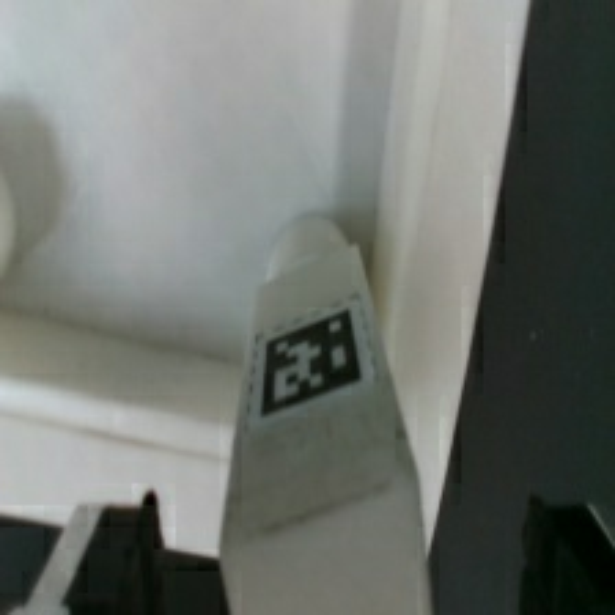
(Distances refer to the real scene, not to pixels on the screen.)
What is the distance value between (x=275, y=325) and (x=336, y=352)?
0.02 m

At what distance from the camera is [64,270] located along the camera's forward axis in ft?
0.48

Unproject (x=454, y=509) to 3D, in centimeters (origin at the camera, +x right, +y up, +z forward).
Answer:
(5.8, -4.7, 17.7)

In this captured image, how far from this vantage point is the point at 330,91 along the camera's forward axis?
5.44 inches

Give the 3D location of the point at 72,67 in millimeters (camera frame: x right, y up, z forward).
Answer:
(-73, 40, 132)

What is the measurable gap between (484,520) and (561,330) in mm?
52

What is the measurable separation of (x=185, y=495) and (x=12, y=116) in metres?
0.09

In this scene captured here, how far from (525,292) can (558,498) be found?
5.7 centimetres

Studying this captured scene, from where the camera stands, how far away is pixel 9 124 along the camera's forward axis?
0.443 feet

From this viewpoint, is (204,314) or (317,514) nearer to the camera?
(317,514)

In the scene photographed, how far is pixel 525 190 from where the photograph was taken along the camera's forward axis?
151 millimetres

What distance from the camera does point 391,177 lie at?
0.437 ft

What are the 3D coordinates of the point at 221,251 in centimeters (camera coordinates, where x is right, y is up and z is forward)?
(-3.1, 1.0, 14.7)

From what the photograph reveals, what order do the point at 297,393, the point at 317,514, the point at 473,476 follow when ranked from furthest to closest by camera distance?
the point at 473,476 → the point at 297,393 → the point at 317,514

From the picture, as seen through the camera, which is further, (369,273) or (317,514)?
(369,273)

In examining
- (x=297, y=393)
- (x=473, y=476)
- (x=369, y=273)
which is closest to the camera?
(x=297, y=393)

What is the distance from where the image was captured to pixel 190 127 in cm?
13.8

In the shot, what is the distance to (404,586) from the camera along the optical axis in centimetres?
6.6

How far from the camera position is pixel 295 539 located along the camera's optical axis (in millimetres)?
64

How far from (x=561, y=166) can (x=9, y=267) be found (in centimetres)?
18.8

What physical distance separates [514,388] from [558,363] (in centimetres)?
1.7

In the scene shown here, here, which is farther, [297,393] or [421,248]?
[421,248]

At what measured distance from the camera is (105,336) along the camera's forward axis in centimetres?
15.1
